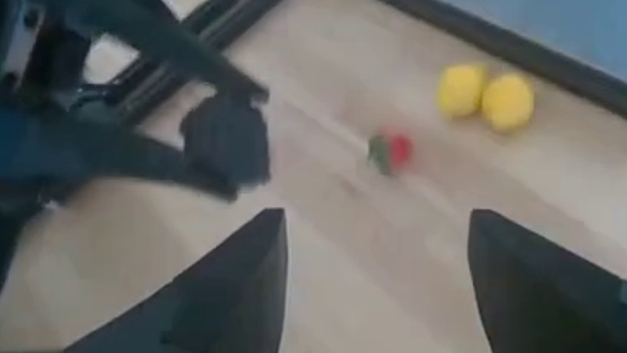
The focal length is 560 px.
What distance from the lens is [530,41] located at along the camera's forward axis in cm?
51.2

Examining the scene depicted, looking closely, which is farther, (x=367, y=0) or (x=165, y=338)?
(x=367, y=0)

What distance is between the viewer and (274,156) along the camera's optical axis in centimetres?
56.1

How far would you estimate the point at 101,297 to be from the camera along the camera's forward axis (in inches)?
21.39

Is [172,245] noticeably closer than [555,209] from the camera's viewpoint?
No

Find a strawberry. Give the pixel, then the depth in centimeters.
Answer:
[389, 155], 49.2 centimeters

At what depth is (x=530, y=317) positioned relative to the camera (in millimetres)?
80

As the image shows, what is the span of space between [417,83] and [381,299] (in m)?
0.224

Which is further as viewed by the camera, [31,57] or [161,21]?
[31,57]

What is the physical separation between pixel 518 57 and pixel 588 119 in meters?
0.091

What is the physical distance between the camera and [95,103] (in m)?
0.665

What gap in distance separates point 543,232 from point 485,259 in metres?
0.364

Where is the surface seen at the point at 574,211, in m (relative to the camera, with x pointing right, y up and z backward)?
(0.205, -0.027, -0.427)

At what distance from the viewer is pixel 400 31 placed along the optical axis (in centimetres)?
59.6

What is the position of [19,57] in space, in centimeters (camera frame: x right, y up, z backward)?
(-9.3, 3.8, -17.8)

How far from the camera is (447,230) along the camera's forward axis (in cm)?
45.5

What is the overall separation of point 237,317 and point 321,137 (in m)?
0.489

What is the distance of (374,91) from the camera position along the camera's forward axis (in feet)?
1.844
